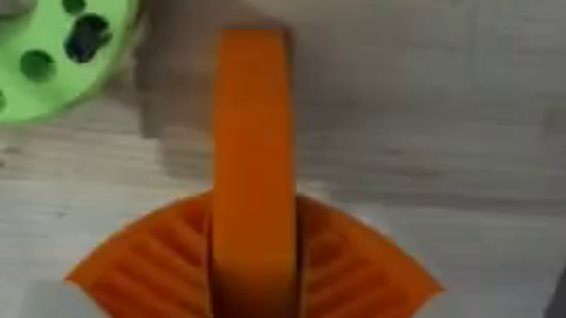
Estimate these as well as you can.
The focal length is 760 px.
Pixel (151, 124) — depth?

Approximately 242 millimeters.

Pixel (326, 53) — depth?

Approximately 230 millimeters.

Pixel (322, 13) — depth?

Approximately 223 millimeters.

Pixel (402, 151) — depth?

Approximately 251 millimeters.

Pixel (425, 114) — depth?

Approximately 243 millimeters.

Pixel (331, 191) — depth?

Approximately 258 millimeters.

